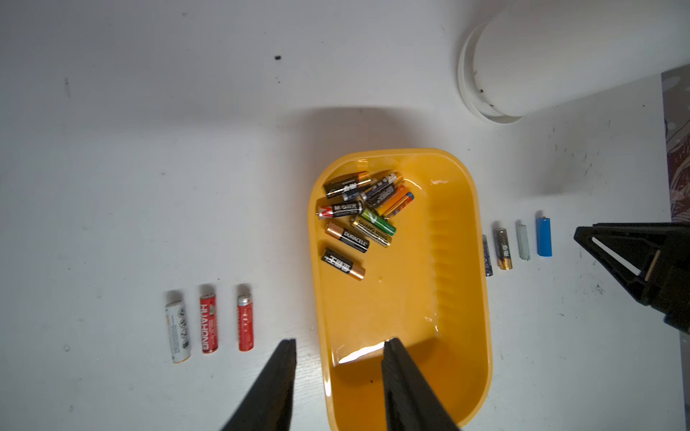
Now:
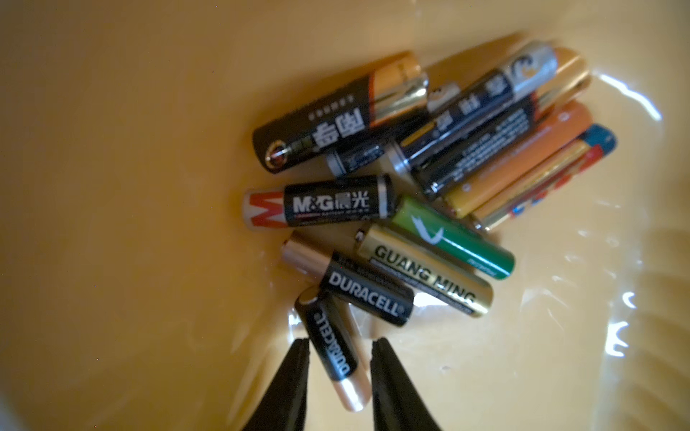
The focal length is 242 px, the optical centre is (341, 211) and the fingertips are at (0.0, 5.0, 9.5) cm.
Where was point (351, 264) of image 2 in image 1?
[349, 230]
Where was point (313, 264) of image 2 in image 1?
[338, 228]
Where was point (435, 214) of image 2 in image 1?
[373, 213]
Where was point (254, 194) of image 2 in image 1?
[322, 205]
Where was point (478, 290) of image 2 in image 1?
[387, 238]
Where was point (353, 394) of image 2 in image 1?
[357, 274]
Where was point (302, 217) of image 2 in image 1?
[336, 212]
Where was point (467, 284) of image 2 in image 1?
[384, 236]
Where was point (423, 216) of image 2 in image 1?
[370, 213]
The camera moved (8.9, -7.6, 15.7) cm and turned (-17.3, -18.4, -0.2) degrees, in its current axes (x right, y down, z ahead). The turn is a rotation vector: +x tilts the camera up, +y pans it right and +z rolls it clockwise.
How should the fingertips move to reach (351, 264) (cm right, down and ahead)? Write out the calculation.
Same point in image 1: (349, 230)
Lens distortion: small
With the camera's turn undone = (349, 230) rotated by (17.3, 18.4, 0.2) degrees = (432, 154)
Shift in y = 154 - 264 = -110 px
Pixels from centre = 154 - 211 = -57 px
Depth = (focal length * move down - pixels from centre * move ahead) / shift = (242 * (-7.6) - (-57) * 15.7) / (-110) = (-1839.2 - (-894.9)) / (-110) = -944.3 / (-110) = 8.6 cm
Right of the camera = (x - centre x) * depth / focal length = (351 - 341) * 8.6 / 242 = 0.4 cm
Down from the camera = (y - centre y) * depth / focal length = (264 - 211) * 8.6 / 242 = 1.9 cm
Offset = (right, down, depth) - fingertips = (0.4, 1.9, 8.6) - (0.0, 5.0, 9.5) = (0.4, -3.1, -0.9) cm
Between the fingers? no
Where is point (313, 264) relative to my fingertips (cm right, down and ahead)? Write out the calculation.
Same point in image 1: (338, 228)
Lens distortion: small
With the camera's turn undone = (338, 228) rotated by (17.3, 18.4, 0.2) degrees = (420, 152)
Shift in y = 152 - 264 = -112 px
Pixels from centre = 152 - 211 = -59 px
Depth = (focal length * move down - pixels from centre * move ahead) / shift = (242 * (-7.6) - (-59) * 15.7) / (-112) = (-1839.2 - (-926.3)) / (-112) = -912.9 / (-112) = 8.2 cm
Right of the camera = (x - centre x) * depth / focal length = (313 - 341) * 8.2 / 242 = -0.9 cm
Down from the camera = (y - centre y) * depth / focal length = (264 - 211) * 8.2 / 242 = 1.8 cm
Offset = (right, down, depth) - fingertips = (-0.9, 1.8, 8.2) - (0.0, 5.0, 9.5) = (-0.9, -3.2, -1.3) cm
Between the fingers? no
